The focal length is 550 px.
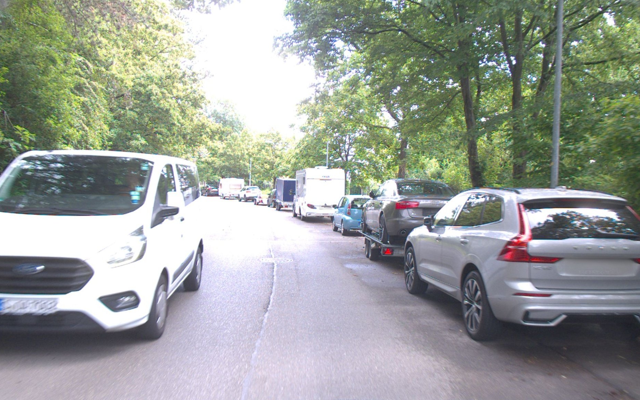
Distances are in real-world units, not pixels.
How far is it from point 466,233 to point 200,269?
177 inches

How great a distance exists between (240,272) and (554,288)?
6.69 metres

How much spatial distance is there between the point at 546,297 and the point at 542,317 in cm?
19

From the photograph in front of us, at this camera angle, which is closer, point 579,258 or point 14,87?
point 579,258

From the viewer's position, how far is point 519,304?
214 inches

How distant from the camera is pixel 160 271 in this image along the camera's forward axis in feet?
19.5

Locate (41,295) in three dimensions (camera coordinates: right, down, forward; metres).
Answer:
(-2.74, 0.90, 5.48)

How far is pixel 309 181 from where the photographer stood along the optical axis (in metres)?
29.9

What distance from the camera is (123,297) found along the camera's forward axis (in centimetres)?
558

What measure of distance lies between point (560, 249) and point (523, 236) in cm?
35

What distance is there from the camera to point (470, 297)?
252 inches

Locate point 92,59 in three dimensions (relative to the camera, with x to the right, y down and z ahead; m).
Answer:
(-7.46, -4.39, 18.26)

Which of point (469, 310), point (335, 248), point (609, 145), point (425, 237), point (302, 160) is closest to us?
point (469, 310)

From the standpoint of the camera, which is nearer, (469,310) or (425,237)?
(469,310)

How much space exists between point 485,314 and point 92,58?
1674 centimetres

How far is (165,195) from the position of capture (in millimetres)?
6528

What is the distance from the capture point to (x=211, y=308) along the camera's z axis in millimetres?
7525

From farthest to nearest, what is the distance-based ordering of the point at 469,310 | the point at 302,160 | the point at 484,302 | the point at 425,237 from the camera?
the point at 302,160
the point at 425,237
the point at 469,310
the point at 484,302

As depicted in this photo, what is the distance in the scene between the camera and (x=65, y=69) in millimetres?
17379

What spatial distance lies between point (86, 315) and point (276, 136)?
57972 millimetres

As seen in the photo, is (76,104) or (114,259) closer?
(114,259)

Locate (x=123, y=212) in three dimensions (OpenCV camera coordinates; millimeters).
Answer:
(-2130, 126, 6024)

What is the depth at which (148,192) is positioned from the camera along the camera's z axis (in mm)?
7466
